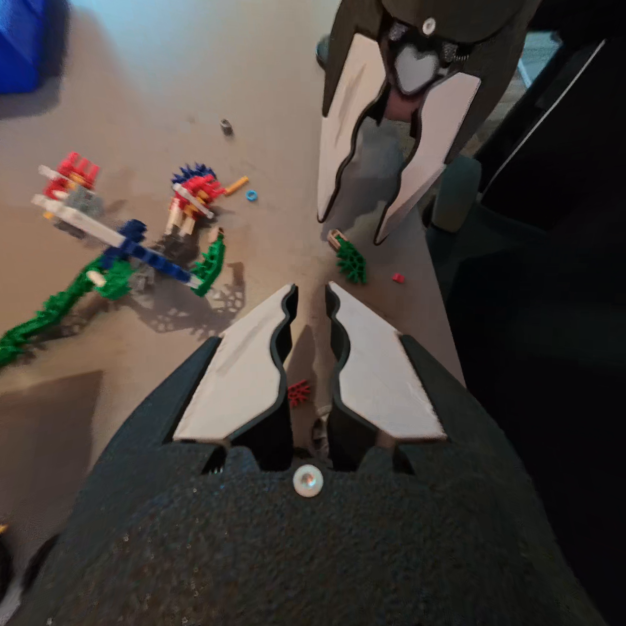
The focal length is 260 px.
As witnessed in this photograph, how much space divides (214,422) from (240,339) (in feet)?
0.11

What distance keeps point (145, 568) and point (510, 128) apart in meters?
0.91

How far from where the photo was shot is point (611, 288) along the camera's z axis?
0.490 feet

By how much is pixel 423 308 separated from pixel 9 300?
12.42 inches

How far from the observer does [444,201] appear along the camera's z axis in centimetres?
62.7

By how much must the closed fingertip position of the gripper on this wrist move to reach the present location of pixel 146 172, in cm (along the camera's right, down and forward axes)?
(-14.7, -10.9, 8.1)

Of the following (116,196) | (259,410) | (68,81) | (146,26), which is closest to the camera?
(259,410)

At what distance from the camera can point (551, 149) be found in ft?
1.87

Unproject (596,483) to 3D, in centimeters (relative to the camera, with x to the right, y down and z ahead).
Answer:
(15.9, 9.5, 14.7)

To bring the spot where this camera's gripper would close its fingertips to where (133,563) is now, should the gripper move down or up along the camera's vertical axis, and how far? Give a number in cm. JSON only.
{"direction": "down", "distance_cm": 5.5}

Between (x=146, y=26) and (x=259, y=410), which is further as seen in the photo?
(x=146, y=26)

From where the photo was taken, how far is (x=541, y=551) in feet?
0.15

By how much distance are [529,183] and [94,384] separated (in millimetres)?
893

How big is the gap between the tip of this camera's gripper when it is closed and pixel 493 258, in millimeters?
186

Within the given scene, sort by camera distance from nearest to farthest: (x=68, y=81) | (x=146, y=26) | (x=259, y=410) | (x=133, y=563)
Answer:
1. (x=133, y=563)
2. (x=259, y=410)
3. (x=68, y=81)
4. (x=146, y=26)

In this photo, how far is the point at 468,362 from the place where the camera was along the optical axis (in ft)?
0.70

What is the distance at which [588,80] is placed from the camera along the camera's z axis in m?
0.49

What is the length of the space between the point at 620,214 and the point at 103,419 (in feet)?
1.16

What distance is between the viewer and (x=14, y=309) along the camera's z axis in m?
0.20

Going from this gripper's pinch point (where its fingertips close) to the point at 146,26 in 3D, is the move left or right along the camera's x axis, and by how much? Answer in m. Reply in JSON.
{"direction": "left", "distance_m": 0.178}

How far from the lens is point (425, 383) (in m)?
0.08

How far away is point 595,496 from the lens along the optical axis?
0.483 ft

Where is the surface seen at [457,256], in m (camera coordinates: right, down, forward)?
(0.393, -0.153, 0.712)

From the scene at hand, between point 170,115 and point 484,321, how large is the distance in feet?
1.11

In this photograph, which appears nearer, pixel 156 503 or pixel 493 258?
pixel 156 503

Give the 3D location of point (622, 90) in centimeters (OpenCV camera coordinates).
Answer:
(55.4, -39.8, 46.9)

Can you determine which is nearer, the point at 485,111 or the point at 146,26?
the point at 485,111
